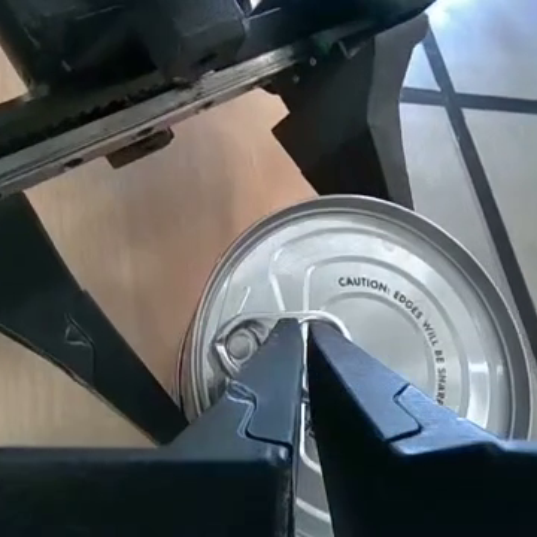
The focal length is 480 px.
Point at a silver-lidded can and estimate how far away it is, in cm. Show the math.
Location: (343, 261)
Opposite edges: (200, 302), (514, 321)
Span in pixels = √((514 − 200)² + (321 − 302)²) = 315 px
Physical span ≈ 8.1 cm
Depth = focal length × physical span ÷ span in pixels = 480 × 8.1 ÷ 315 = 12.3 cm
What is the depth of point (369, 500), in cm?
6.6
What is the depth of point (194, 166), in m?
0.189
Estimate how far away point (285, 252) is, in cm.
11.8
